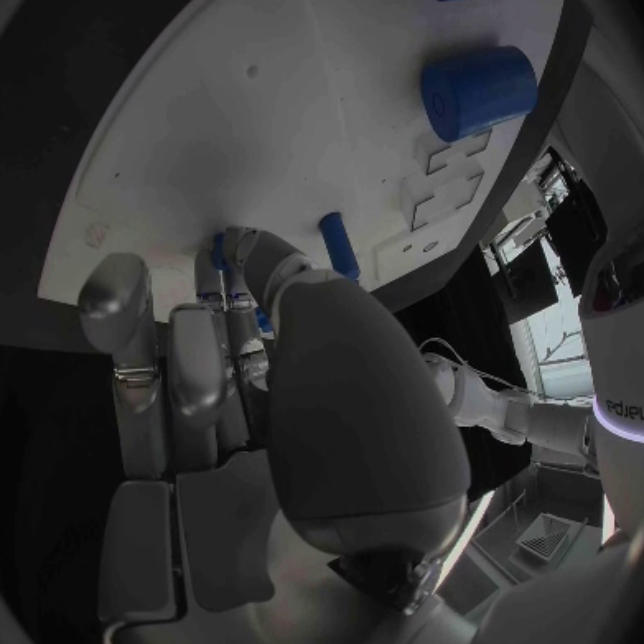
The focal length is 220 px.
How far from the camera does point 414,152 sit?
0.129 m

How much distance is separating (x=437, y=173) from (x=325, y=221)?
0.087 m

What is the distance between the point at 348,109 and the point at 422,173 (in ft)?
0.245

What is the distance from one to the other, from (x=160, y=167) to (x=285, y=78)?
5.4cm

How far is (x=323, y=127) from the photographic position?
0.270ft

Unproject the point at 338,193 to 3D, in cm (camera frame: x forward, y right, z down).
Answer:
(12.4, 1.1, -6.1)

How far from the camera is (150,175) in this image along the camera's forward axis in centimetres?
6.3

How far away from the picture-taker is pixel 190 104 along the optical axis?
0.051 metres

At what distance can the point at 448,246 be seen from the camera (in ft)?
1.099

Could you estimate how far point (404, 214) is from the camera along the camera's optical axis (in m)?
0.184

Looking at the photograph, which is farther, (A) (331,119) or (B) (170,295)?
(B) (170,295)

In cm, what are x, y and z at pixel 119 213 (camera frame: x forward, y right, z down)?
(6.6, -8.8, -3.9)

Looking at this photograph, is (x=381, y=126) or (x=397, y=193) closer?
(x=381, y=126)

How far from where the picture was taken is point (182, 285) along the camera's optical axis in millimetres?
157

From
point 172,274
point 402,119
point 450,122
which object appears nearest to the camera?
point 450,122

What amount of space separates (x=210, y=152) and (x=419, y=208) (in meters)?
0.147

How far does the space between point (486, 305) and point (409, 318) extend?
23.76 inches

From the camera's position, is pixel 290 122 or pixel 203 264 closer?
pixel 290 122

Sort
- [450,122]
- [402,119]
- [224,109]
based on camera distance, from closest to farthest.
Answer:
[224,109], [450,122], [402,119]

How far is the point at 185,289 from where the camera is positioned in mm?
163

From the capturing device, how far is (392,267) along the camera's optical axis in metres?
0.307

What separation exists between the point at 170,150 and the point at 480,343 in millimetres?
1779

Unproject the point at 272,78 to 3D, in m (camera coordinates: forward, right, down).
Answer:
(0.056, -0.014, -0.066)
